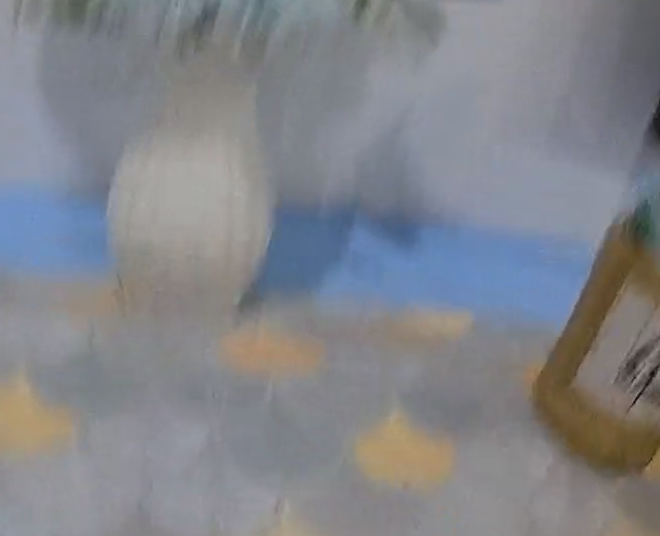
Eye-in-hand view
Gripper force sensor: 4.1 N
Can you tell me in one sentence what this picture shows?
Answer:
It is a blurry view of a pale vase-like object holding something leafy, standing on a grey cloth with yellow and orange shapes, with part of a brownish-yellow object at the right.
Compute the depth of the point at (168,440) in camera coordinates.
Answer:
27.1cm
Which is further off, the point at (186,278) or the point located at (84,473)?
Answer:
The point at (186,278)
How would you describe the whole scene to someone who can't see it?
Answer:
The view is smeared by motion blur. A pale, rounded vase-like object with greenish foliage at its top stands on a greyish patterned surface dotted with yellow and orange shapes. Behind it are a blue strip and a pale grey background with shadows, and a tilted brownish-yellow object with a light panel pokes in from the right.
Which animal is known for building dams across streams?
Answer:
The beaver
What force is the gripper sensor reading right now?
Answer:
4.1 N
